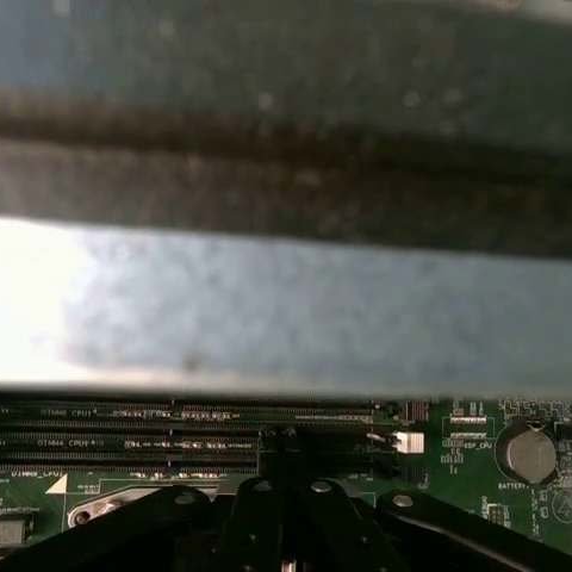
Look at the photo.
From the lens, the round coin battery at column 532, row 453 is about 17.6 cm away.
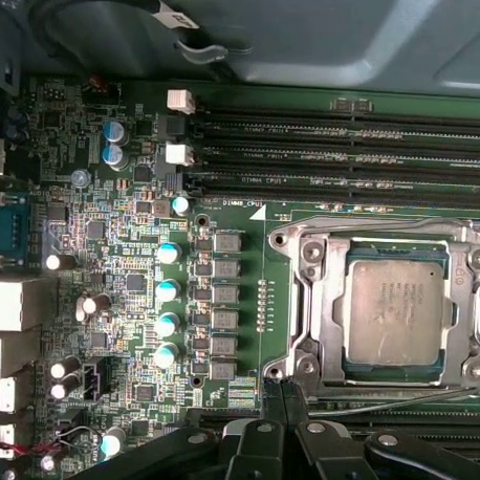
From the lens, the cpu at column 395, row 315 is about 16.9 cm away.
